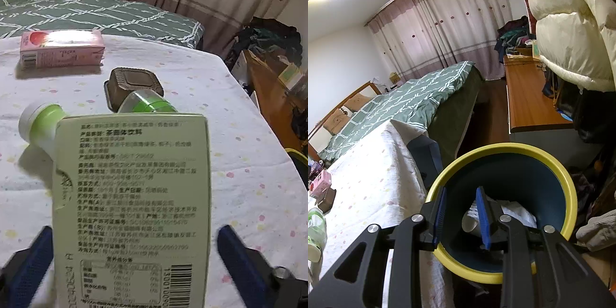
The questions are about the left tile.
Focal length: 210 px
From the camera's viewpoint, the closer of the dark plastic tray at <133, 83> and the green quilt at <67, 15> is the dark plastic tray.
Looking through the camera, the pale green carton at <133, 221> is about 8.1 centimeters away.
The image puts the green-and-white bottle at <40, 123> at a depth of 14.3 centimeters.
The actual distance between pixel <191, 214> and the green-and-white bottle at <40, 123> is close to 12.7 centimeters.
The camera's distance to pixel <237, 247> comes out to 8.7 centimeters.
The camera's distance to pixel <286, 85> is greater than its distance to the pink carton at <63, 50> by 115.4 centimeters.
